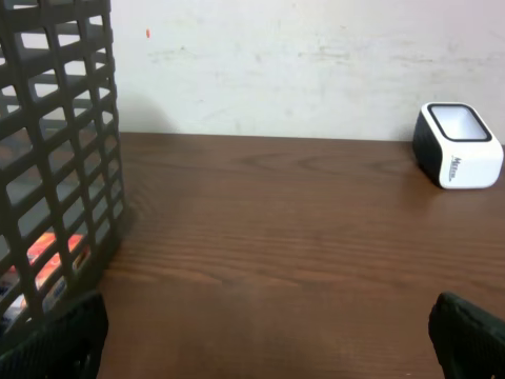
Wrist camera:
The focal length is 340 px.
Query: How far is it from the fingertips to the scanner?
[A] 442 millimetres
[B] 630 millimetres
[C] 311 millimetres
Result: [A]
